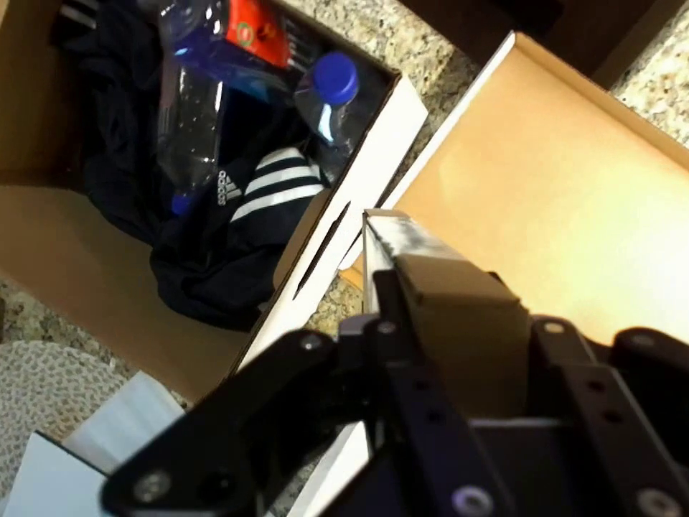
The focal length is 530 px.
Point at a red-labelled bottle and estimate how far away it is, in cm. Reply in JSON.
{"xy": [258, 32], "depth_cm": 39.4}
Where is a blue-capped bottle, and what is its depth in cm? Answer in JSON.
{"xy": [334, 90], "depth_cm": 34.8}
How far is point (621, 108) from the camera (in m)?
0.55
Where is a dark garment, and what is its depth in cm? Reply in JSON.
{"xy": [199, 280], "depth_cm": 54.2}
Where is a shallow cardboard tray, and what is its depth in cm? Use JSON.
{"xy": [565, 202], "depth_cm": 59.0}
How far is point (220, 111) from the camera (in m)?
0.48
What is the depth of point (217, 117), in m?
0.48
